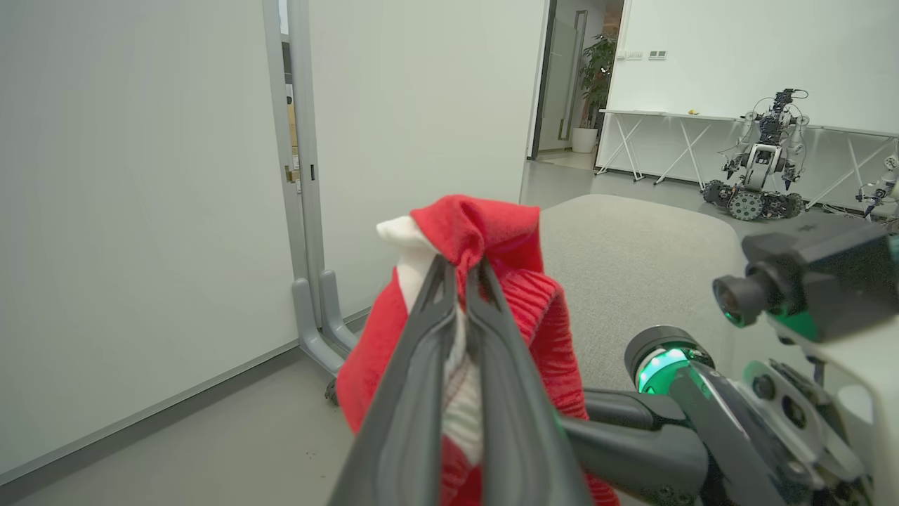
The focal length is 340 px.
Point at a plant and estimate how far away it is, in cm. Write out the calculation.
Position in the image: (600, 51)
Edge pixels: (586, 127), (602, 34)
Span in pixels = sqrt((602 - 586)**2 + (127 - 34)**2) = 94 px
Physical span ~ 118.8 cm
Depth = focal length * physical span / span in pixels = 340 * 118.8 / 94 = 429.7 cm
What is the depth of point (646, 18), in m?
3.284
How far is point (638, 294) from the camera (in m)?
0.559
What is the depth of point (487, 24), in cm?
104.3
